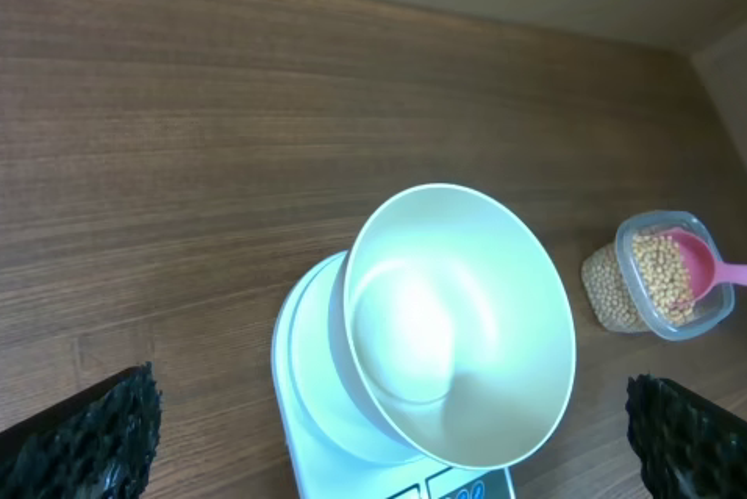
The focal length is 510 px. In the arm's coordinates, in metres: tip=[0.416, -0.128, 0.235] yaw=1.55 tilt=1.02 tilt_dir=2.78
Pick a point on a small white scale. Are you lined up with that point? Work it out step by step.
Small white scale: at (353, 465)
Spot straight below the gripper: (195, 449)
Error right in the picture: about 0.090 m
Error up in the picture: about -0.006 m
Picture right, in the arm's axes = (cos(yaw), sin(yaw)) = (cos(1.55), sin(1.55)) = (0.021, 1.000)
Picture up, in the arm's axes = (-sin(yaw), cos(yaw)) = (-1.000, 0.021)
Move = error right * picture right + error up * picture up = 0.090 * (0.021, 1.000) + (-0.006) * (-1.000, 0.021) = (0.008, 0.090) m
Target = tip + move = (0.416, -0.128) + (0.008, 0.090) = (0.424, -0.038) m
Length of the move = sqrt(0.008^2 + 0.090^2) = 0.090 m
Lined up (within 0.02 m)? 0.090 >= 0.02, so no
